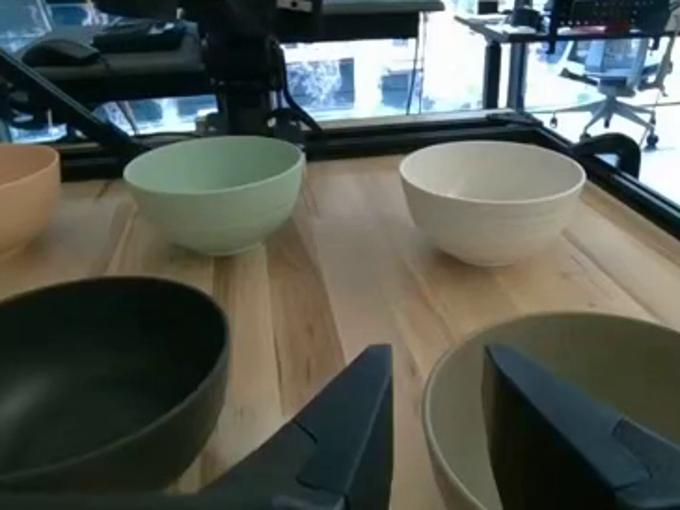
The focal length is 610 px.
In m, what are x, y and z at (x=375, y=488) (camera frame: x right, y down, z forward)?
(0.005, 0.029, 0.075)

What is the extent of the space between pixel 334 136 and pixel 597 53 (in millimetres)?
3309

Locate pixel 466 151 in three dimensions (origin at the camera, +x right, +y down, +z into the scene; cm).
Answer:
(12.3, -9.9, 57.7)

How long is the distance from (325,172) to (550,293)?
35.0 centimetres

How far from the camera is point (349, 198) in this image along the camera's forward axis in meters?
0.643

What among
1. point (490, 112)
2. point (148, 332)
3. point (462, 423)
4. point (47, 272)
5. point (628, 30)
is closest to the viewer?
point (462, 423)

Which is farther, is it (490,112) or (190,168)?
(490,112)

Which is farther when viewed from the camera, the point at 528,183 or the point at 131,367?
the point at 528,183

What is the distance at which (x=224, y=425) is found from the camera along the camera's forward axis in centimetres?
34.5

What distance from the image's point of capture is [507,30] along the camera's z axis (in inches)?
94.78

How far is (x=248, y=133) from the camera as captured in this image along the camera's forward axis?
2.394ft

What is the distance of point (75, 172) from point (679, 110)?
415.9cm

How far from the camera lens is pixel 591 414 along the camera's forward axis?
0.074 metres

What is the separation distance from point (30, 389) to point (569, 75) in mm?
3787

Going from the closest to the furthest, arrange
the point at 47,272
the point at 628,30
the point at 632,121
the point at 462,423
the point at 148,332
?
the point at 462,423
the point at 148,332
the point at 47,272
the point at 628,30
the point at 632,121

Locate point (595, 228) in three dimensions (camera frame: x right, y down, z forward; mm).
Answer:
(243, -26, 556)

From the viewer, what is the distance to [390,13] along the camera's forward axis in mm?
1087

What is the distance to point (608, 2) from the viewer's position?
222.9 cm

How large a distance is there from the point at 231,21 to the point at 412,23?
0.642 metres

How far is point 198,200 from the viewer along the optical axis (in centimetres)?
47.3

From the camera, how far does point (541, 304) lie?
441mm

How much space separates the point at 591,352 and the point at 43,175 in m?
0.458

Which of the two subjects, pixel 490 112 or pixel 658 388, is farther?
pixel 490 112
